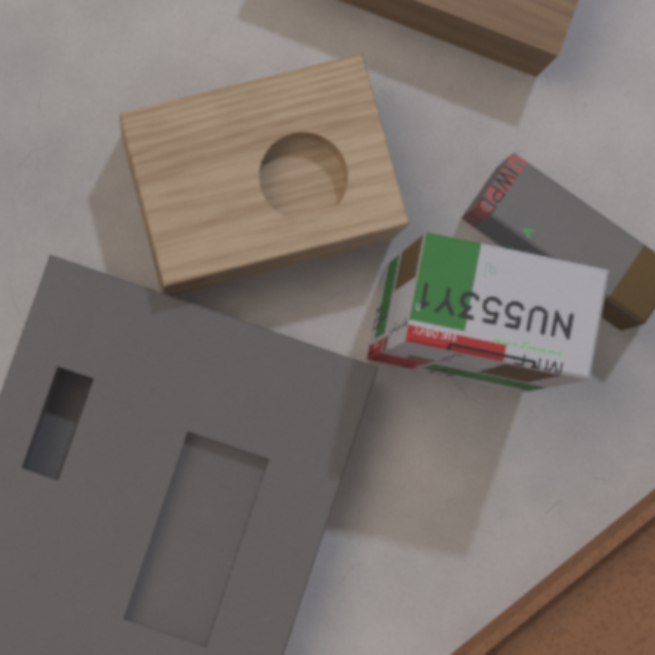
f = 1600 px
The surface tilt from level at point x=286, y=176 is 0°.
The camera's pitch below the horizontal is 82°.
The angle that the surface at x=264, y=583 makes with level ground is 0°.
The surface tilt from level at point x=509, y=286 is 0°.
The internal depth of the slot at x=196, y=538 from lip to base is 0.2 inches.
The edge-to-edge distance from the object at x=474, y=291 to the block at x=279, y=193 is 0.3 inches.
